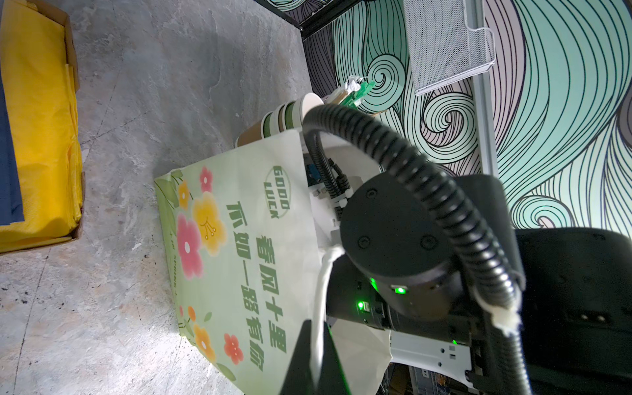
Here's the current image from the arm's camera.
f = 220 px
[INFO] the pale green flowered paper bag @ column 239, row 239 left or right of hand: left
